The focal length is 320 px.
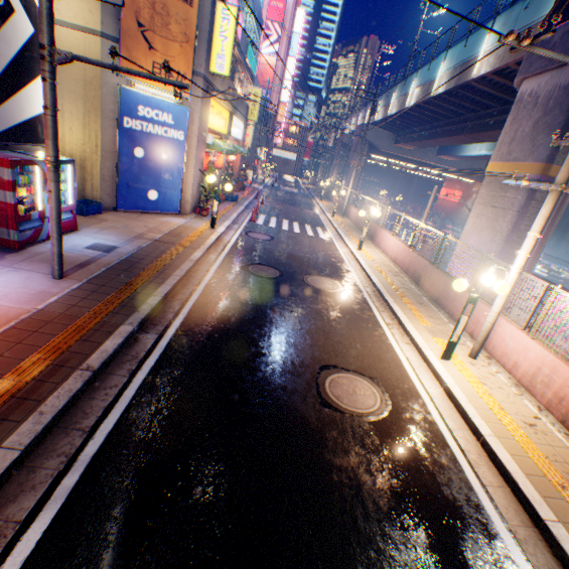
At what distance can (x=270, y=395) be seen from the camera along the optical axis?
5.37 meters

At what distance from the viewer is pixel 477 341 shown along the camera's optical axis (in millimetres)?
7589

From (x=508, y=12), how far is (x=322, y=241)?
13.2 m

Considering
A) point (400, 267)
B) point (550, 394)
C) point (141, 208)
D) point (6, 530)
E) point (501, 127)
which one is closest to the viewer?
point (6, 530)

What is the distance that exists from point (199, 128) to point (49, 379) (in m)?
12.8

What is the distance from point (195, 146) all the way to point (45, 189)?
7400mm

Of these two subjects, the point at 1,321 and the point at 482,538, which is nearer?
the point at 482,538

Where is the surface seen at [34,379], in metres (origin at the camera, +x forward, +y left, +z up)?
(4.44, 3.34, -1.27)

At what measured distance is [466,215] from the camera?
42610 millimetres

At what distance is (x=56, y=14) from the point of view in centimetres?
1076

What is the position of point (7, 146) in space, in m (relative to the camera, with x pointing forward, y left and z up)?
(8.10, 6.62, 3.29)

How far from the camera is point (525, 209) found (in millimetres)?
10197

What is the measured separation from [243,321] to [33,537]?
16.2ft

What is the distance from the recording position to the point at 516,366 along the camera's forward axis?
23.4 feet

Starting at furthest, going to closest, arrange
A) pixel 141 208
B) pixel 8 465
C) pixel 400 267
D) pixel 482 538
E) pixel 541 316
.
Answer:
pixel 400 267, pixel 141 208, pixel 541 316, pixel 482 538, pixel 8 465

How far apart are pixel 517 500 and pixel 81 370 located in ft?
21.2

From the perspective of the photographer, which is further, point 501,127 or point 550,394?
point 501,127

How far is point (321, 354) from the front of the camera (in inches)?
271

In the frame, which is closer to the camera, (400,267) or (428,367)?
(428,367)

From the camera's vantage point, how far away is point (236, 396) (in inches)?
204

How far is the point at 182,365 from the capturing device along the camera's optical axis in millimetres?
5647

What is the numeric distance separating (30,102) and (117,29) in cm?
484

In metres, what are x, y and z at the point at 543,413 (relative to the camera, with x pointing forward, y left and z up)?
(6.11, -5.13, -2.56)
